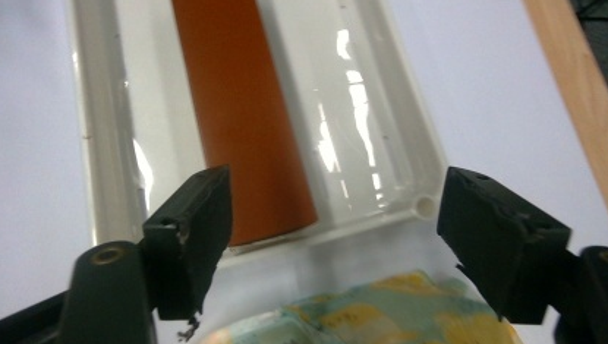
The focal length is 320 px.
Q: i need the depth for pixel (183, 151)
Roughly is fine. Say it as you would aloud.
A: Two hundred sixteen millimetres
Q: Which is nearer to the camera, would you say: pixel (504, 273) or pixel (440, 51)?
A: Pixel (504, 273)
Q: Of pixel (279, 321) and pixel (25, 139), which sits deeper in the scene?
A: Pixel (25, 139)
